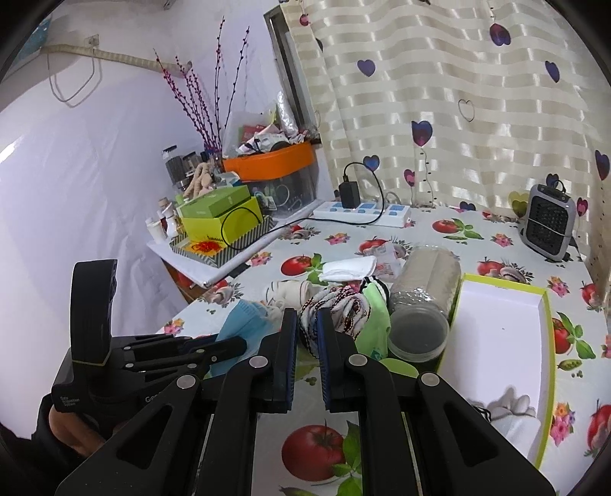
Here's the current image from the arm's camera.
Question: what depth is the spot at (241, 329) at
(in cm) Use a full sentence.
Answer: The z-distance from the camera to the spot at (241, 329) is 20.3 cm.

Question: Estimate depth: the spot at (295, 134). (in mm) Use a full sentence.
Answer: Looking through the camera, the spot at (295, 134) is about 680 mm away.

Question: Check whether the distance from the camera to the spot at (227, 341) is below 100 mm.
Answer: nope

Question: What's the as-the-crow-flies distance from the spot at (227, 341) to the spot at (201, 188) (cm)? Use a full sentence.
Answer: Measured in 3D, the distance from the spot at (227, 341) to the spot at (201, 188) is 86.6 cm.

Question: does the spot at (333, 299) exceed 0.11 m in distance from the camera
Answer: yep

